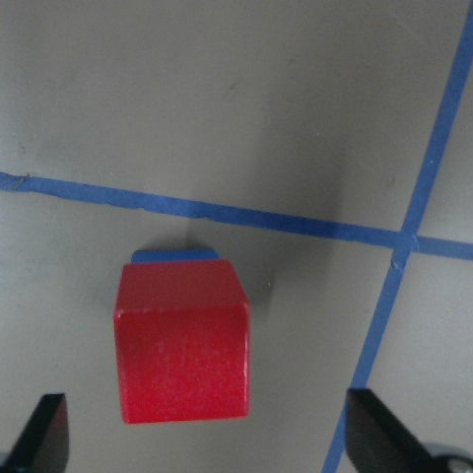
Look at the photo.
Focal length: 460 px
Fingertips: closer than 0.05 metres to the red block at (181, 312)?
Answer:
yes
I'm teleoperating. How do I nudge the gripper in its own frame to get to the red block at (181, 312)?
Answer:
left by 0.007 metres, up by 0.029 metres and forward by 0.009 metres
